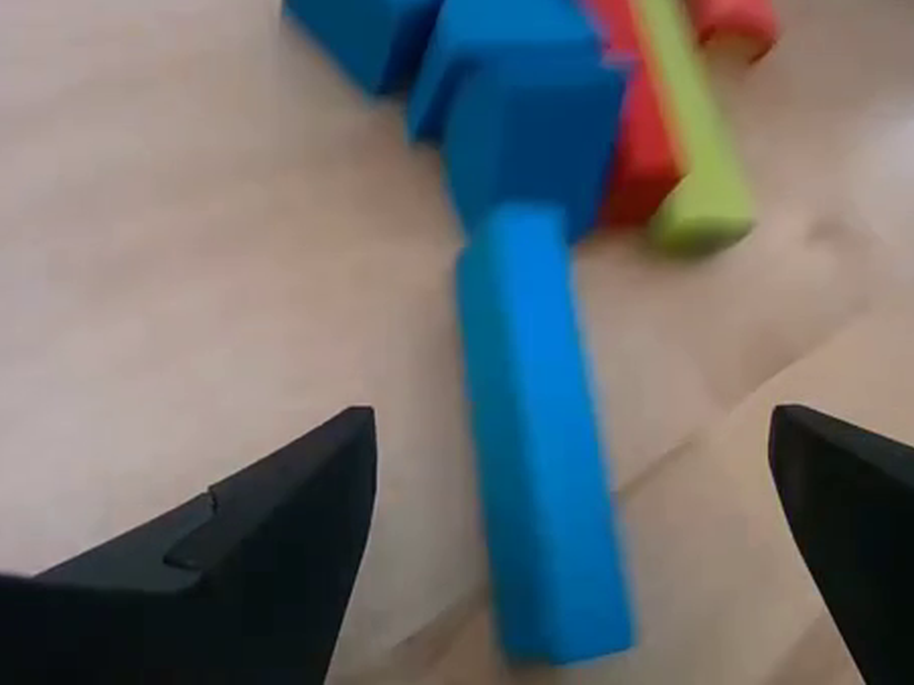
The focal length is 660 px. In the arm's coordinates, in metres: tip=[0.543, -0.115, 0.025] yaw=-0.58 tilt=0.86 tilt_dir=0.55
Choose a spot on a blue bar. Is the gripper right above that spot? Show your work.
Blue bar: at (542, 442)
Going straight down, the gripper lands at: (564, 441)
Error right in the picture ≈ -0.004 m
Error up in the picture ≈ -0.001 m
Picture right, in the arm's axes = (cos(yaw), sin(yaw)) = (cos(-0.58), sin(-0.58)) = (0.836, -0.548)
Picture up, in the arm's axes = (-sin(yaw), cos(yaw)) = (0.548, 0.836)
Move = error right * picture right + error up * picture up = -0.004 * (0.836, -0.548) + (-0.001) * (0.548, 0.836) = (-0.004, 0.001) m
Target = tip + move = (0.543, -0.115) + (-0.004, 0.001) = (0.539, -0.114) m
Length of the move = sqrt((-0.004)^2 + 0.001^2) = 0.004 m
Lined up (within 0.02 m)? 0.004 < 0.02, so yes
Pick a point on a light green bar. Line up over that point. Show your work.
Light green bar: at (694, 126)
Going straight down, the gripper lands at: (564, 441)
Error right in the picture ≈ 0.041 m
Error up in the picture ≈ 0.083 m
Picture right, in the arm's axes = (cos(yaw), sin(yaw)) = (cos(-0.58), sin(-0.58)) = (0.836, -0.548)
Picture up, in the arm's axes = (-sin(yaw), cos(yaw)) = (0.548, 0.836)
Move = error right * picture right + error up * picture up = 0.041 * (0.836, -0.548) + 0.083 * (0.548, 0.836) = (0.080, 0.047) m
Target = tip + move = (0.543, -0.115) + (0.080, 0.047) = (0.623, -0.068) m
Length of the move = sqrt(0.080^2 + 0.047^2) = 0.093 m
Lined up before moving (within 0.02 m)? 0.093 >= 0.02, so no
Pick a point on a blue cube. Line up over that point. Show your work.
Blue cube: at (521, 98)
Going straight down, the gripper lands at: (564, 441)
Error right in the picture ≈ -0.013 m
Error up in the picture ≈ 0.061 m
Picture right, in the arm's axes = (cos(yaw), sin(yaw)) = (cos(-0.58), sin(-0.58)) = (0.836, -0.548)
Picture up, in the arm's axes = (-sin(yaw), cos(yaw)) = (0.548, 0.836)
Move = error right * picture right + error up * picture up = -0.013 * (0.836, -0.548) + 0.061 * (0.548, 0.836) = (0.023, 0.058) m
Target = tip + move = (0.543, -0.115) + (0.023, 0.058) = (0.566, -0.057) m
Length of the move = sqrt(0.023^2 + 0.058^2) = 0.062 m
Lined up before moving (within 0.02 m)? 0.062 >= 0.02, so no
